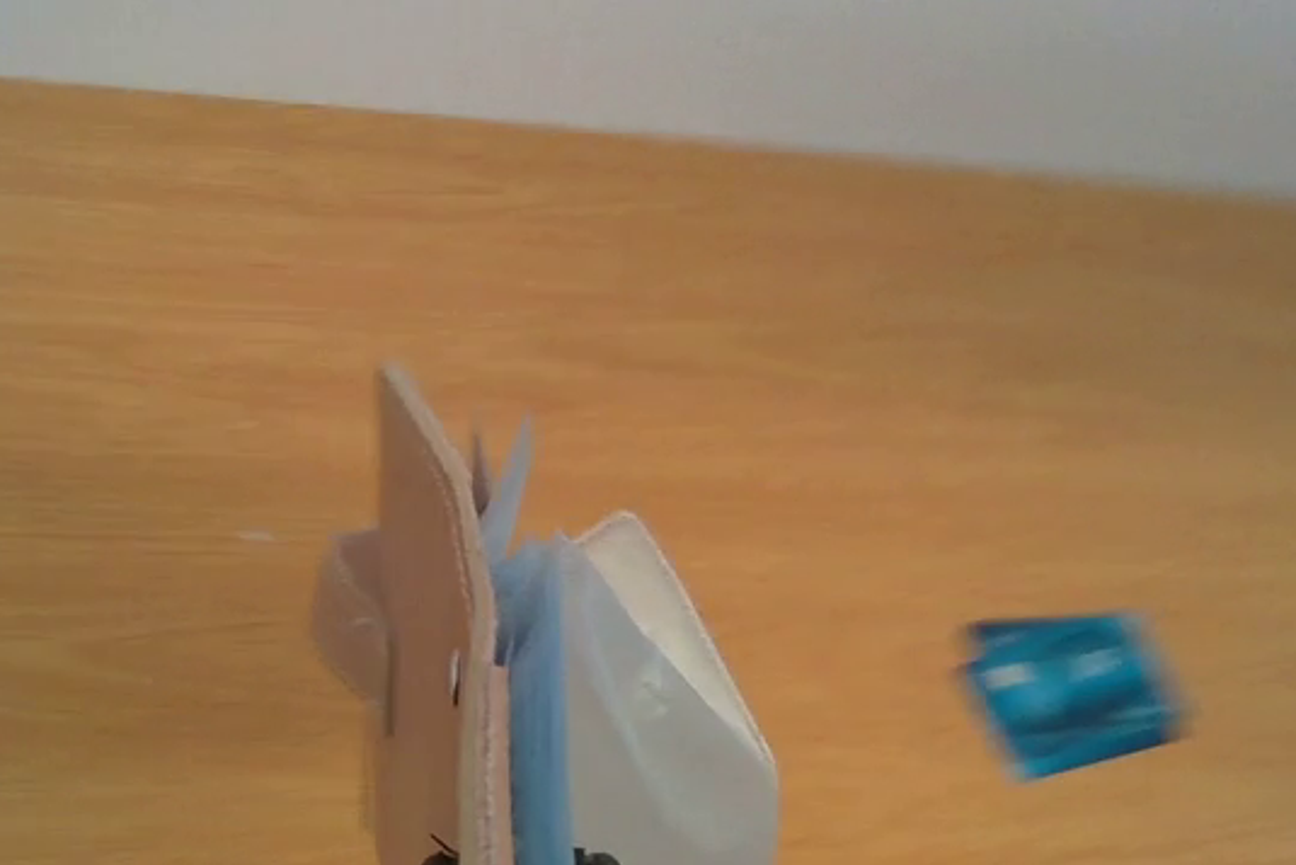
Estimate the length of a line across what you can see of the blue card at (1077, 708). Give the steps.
Real size ≈ 6.5 cm
Edges: (1053, 619), (1092, 762)
Size in the image = sqrt((1092 - 1053)^2 + (762 - 619)^2) = 148 px
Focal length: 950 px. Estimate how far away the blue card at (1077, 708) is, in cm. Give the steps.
Depth = focal length * real size / size in the image = 950 * 6.5 / 148 = 41.7 cm
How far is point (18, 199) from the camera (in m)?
0.482
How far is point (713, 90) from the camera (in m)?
0.561
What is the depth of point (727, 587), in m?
0.410
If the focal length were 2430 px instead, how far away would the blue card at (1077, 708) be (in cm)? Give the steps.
Depth = focal length * real size / size in the image = 2430 * 6.5 / 148 = 106.7 cm
